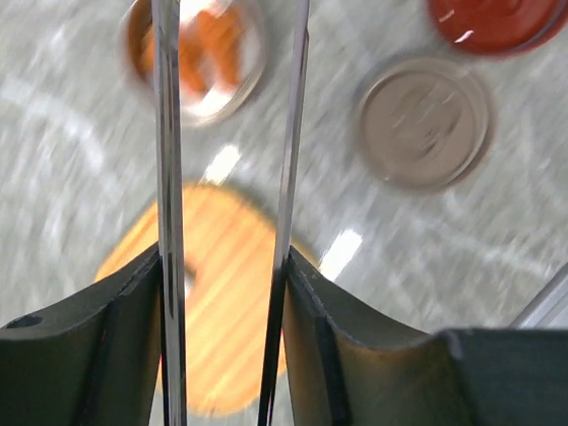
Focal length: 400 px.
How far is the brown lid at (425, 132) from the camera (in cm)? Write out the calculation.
Physical size ≈ 11.2 cm
Edges: (425, 58), (425, 188)
Size in the image = 188 − 58 = 130 px
Depth = focal length × physical size / size in the image = 400 × 11.2 / 130 = 34.5 cm
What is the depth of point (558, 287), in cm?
36.0
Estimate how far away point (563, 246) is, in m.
0.353
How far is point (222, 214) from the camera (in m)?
0.365
